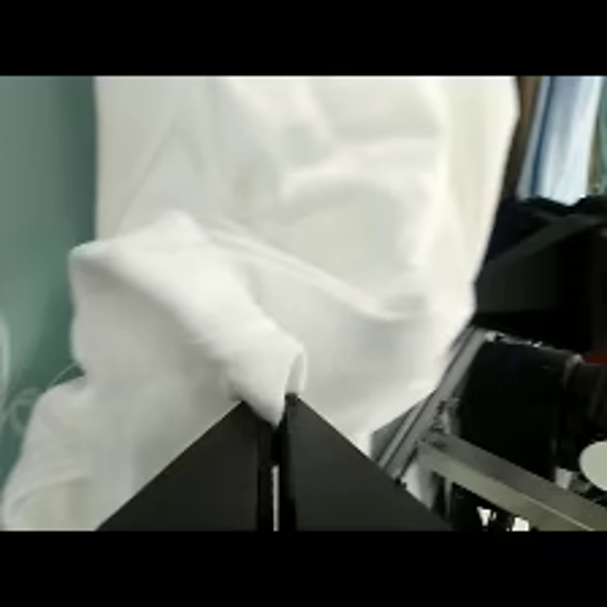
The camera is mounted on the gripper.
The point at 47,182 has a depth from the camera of 0.184 metres.
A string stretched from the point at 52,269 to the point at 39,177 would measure 0.026 metres.
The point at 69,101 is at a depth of 0.187 metres.
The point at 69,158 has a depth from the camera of 0.189 metres.
